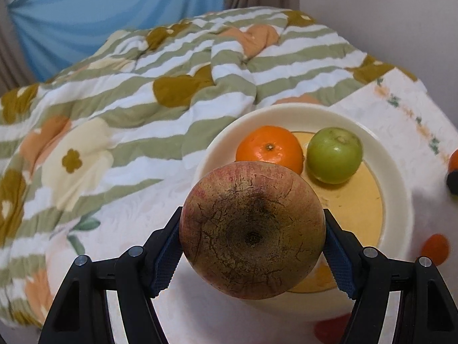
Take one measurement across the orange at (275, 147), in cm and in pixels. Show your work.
Physical size ≈ 5.1 cm
Edge pixels: (242, 140), (302, 153)
Size in the image = √((302 − 242)² + (153 − 140)²) = 61 px
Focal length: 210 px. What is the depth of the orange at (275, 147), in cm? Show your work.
Distance = focal length × physical size ÷ size in the image = 210 × 5.1 ÷ 61 = 17.6 cm
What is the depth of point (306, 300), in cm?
12.6
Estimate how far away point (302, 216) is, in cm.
8.0
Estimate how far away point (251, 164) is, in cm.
9.0
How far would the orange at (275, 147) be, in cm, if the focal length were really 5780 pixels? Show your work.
Distance = focal length × physical size ÷ size in the image = 5780 × 5.1 ÷ 61 = 483.2 cm
